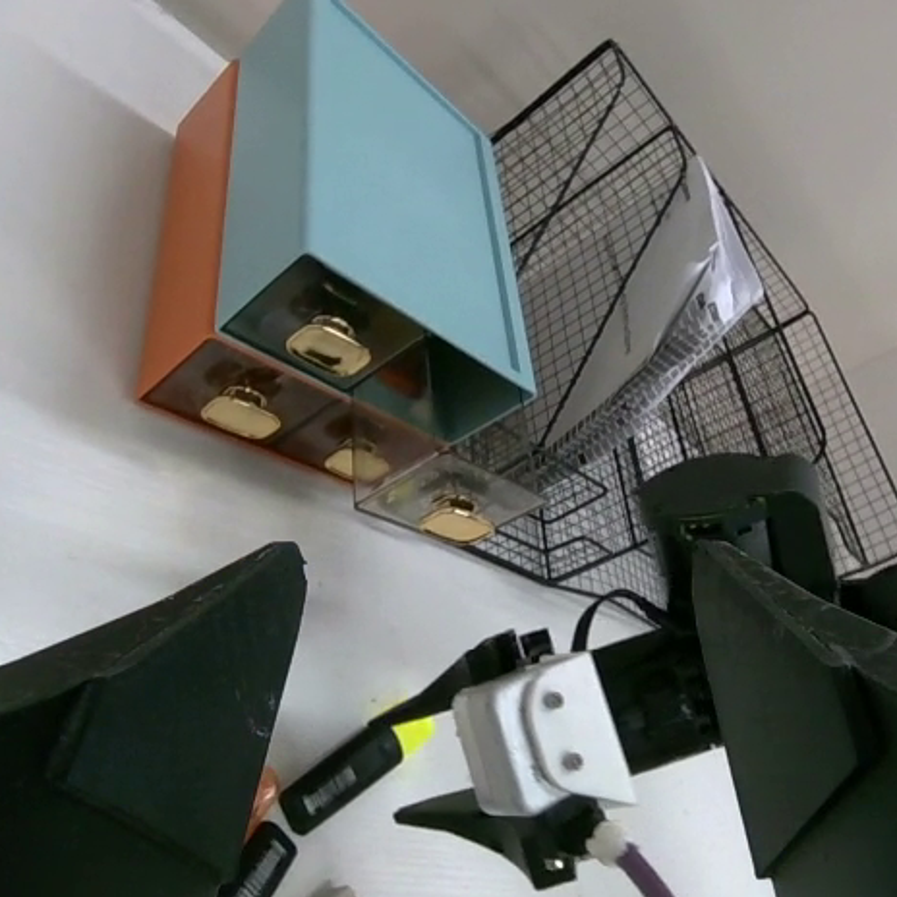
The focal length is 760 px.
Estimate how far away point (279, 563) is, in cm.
13.5
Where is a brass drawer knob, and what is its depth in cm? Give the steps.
Position in the image: (238, 410)
Edges: (215, 398), (278, 429)
Size in pixels = sqrt((278 - 215)**2 + (429 - 398)**2) = 70 px
True size ~ 3.6 cm
Depth = focal length * true size / size in pixels = 760 * 3.6 / 70 = 39.1 cm
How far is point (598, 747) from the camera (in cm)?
24.1
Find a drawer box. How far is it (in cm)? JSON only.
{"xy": [368, 252], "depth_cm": 35.9}
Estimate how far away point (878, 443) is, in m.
0.96
